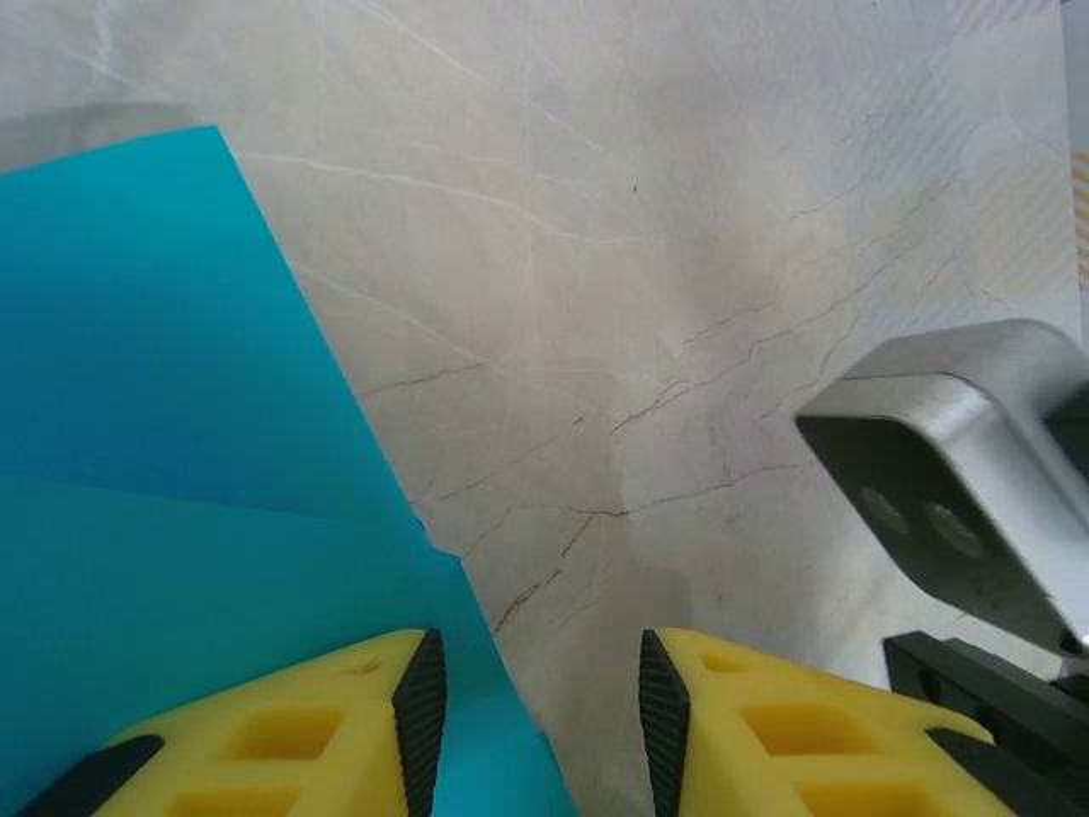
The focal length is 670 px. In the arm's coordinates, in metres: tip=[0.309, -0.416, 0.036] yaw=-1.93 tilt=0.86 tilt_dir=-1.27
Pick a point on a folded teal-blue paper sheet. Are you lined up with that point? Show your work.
Folded teal-blue paper sheet: pixel (153, 511)
Spot straight below the gripper: (478, 641)
Offset right in the picture ~ -0.046 m
Offset up in the picture ~ 0.025 m
Picture right, in the arm's axes = (cos(yaw), sin(yaw)) = (cos(-1.93), sin(-1.93)) = (-0.352, -0.936)
Picture up, in the arm's axes = (-sin(yaw), cos(yaw)) = (0.936, -0.352)
Move = offset right * picture right + offset up * picture up = -0.046 * (-0.352, -0.936) + 0.025 * (0.936, -0.352) = (0.040, 0.034) m
New position = tip + move = (0.309, -0.416) + (0.040, 0.034) = (0.349, -0.382) m
Length of the move = sqrt(0.040**2 + 0.034**2) = 0.052 m
Lined up (within 0.02 m)? 0.052 >= 0.02, so no
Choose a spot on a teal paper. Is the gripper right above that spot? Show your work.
Teal paper: pixel (153, 426)
Spot straight below the gripper: (478, 641)
Offset right in the picture ~ -0.046 m
Offset up in the picture ~ 0.033 m
Picture right, in the arm's axes = (cos(yaw), sin(yaw)) = (cos(-1.93), sin(-1.93)) = (-0.352, -0.936)
Picture up, in the arm's axes = (-sin(yaw), cos(yaw)) = (0.936, -0.352)
Move = offset right * picture right + offset up * picture up = -0.046 * (-0.352, -0.936) + 0.033 * (0.936, -0.352) = (0.047, 0.031) m
New position = tip + move = (0.309, -0.416) + (0.047, 0.031) = (0.356, -0.385) m
Length of the move = sqrt(0.047**2 + 0.031**2) = 0.056 m
Lined up (within 0.02 m)? 0.056 >= 0.02, so no
